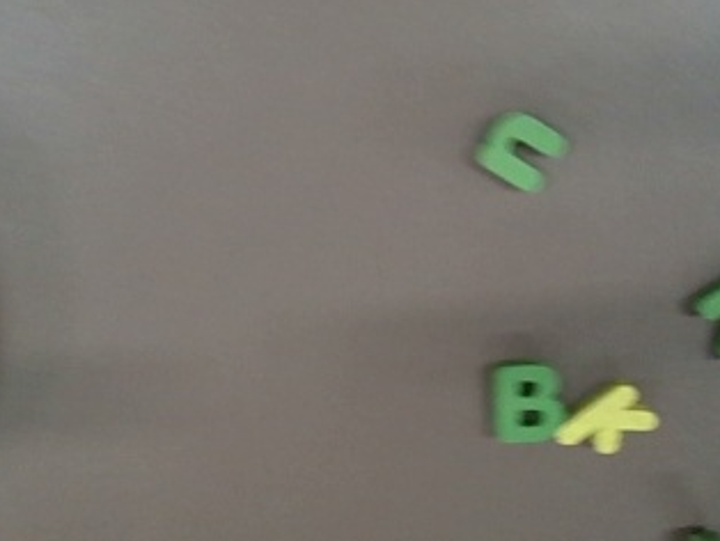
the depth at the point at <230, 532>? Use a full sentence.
The distance from the camera to the point at <230, 532> is 355 millimetres.
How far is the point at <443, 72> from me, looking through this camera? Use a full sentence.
From where the picture was taken, the point at <443, 72> is about 318 millimetres away.
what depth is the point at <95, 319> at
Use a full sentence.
The photo places the point at <95, 319> at a depth of 333 millimetres.
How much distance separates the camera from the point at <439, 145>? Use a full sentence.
Along the camera's viewing axis, the point at <439, 145> is 324 millimetres out.
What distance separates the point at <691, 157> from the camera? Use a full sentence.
From the viewpoint of this photo, the point at <691, 157> is 328 millimetres away.
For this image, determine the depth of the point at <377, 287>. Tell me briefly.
The depth of the point at <377, 287> is 335 millimetres.
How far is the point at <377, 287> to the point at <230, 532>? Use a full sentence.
A straight line from the point at <377, 287> to the point at <230, 532> would be 117 millimetres long.
